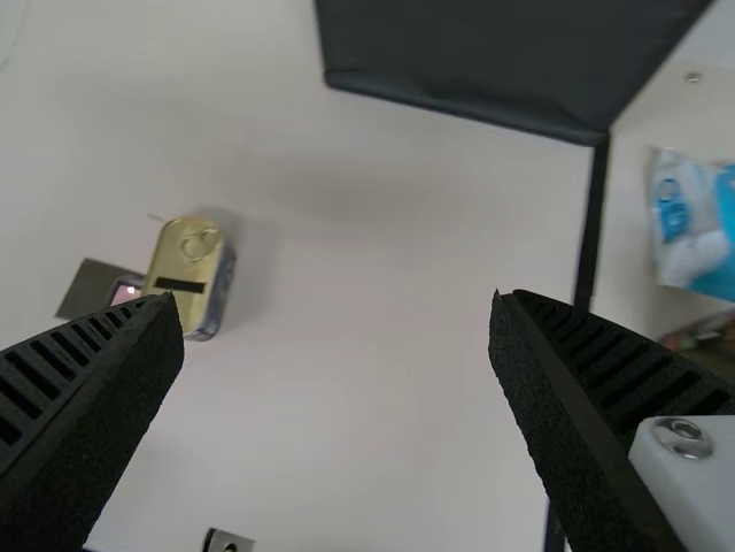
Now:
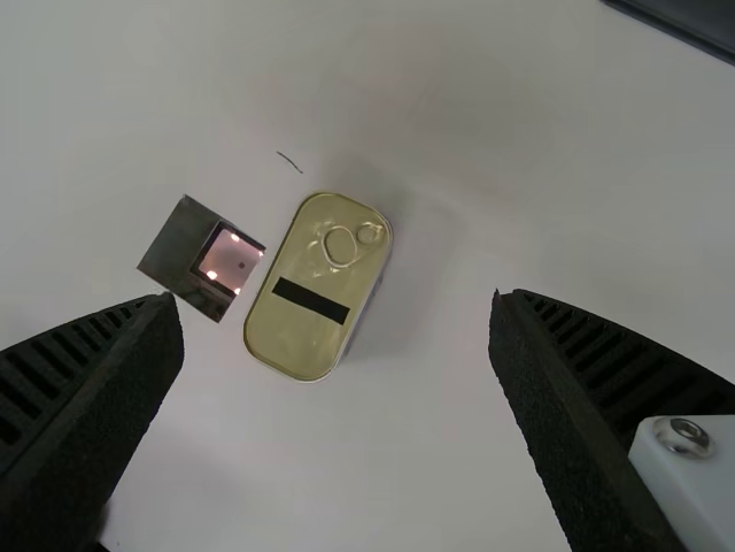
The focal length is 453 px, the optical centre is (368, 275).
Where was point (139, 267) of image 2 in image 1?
[57, 314]
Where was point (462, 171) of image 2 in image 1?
[270, 195]
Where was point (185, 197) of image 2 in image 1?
[86, 259]
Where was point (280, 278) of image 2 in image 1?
[158, 278]
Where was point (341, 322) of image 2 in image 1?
[201, 292]
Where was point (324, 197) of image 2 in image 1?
[175, 223]
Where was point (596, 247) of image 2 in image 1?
[363, 217]
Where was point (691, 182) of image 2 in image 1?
[407, 166]
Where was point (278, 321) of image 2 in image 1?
hidden
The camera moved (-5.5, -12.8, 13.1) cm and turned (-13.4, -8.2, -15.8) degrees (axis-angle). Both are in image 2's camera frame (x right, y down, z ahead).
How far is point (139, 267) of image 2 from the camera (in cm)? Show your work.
Match in image 1: (57, 314)
Lens distortion: small
Corrected for the turn = (57, 314) rotated by (13.4, 8.2, 15.8) degrees = (152, 136)
Shift in y = 136 − 267 = -131 px
Pixels from centre = 136 − 275 = -139 px
Depth = (focal length × move down − pixels from centre × move ahead) / shift = (453 × (-12.8) − (-139) × 13.1) / (-131) = (-5798.4 − (-1820.9)) / (-131) = -3977.5 / (-131) = 30.4 cm
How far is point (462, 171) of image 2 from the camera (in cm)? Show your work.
Match in image 1: (270, 195)
Lens distortion: small
Corrected for the turn = (270, 195) rotated by (13.4, 8.2, 15.8) degrees = (373, 66)
Shift in y = 66 − 171 = -105 px
Pixels from centre = 66 − 275 = -209 px
Depth = (focal length × move down − pixels from centre × move ahead) / shift = (453 × (-12.8) − (-209) × 13.1) / (-105) = (-5798.4 − (-2737.9)) / (-105) = -3060.5 / (-105) = 29.1 cm
